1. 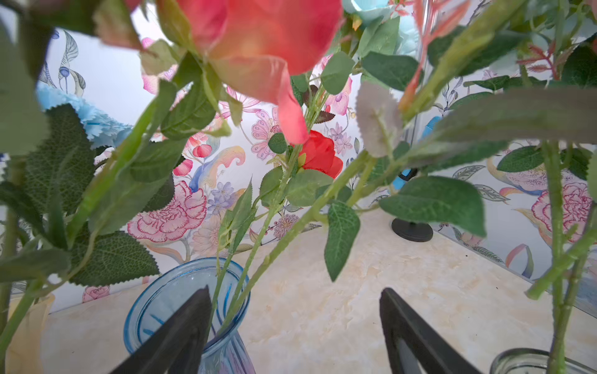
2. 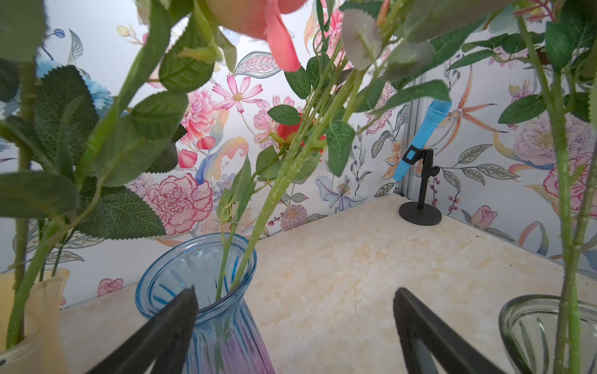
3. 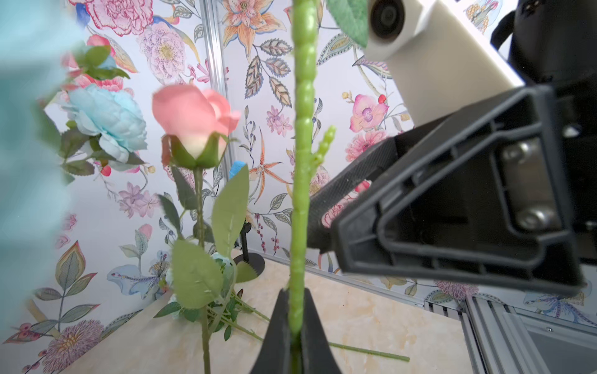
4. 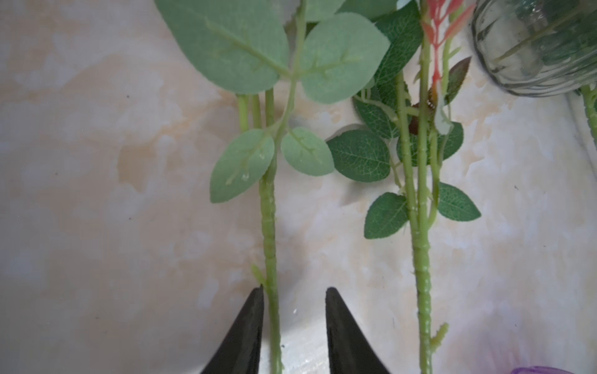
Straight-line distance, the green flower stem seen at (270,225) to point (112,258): 6.7 cm.
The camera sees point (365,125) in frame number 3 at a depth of 53.6 cm.
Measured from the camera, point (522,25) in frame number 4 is 14.2 cm away.
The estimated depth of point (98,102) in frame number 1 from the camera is 36.0 cm.
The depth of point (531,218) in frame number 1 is 51.1 cm.
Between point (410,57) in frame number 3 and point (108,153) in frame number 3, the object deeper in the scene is point (108,153) in frame number 3.
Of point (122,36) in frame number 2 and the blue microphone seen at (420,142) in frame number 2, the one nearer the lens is point (122,36) in frame number 2.
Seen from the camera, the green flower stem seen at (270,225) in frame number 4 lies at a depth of 10.5 cm.
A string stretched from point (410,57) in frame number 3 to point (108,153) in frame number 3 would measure 22.7 cm.
